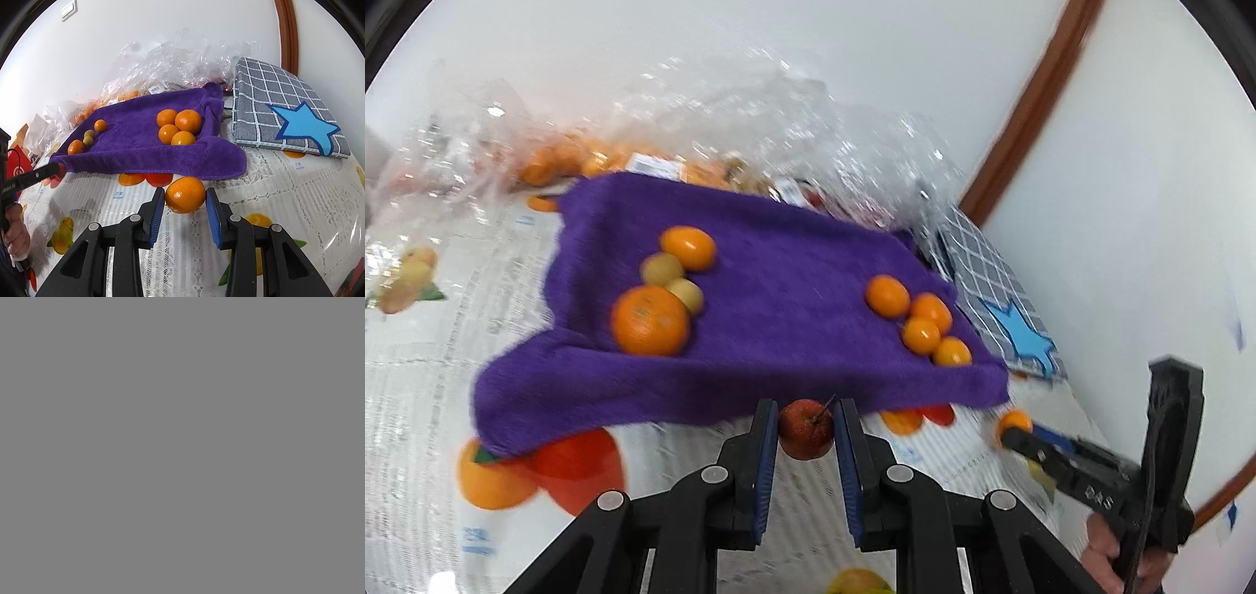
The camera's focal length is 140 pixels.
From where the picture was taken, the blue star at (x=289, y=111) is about 20 cm away.
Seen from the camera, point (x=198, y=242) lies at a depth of 11 cm.
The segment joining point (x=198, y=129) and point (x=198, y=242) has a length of 15 cm.
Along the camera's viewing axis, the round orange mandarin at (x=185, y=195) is 11 cm out.
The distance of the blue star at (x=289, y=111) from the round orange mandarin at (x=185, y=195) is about 25 cm.
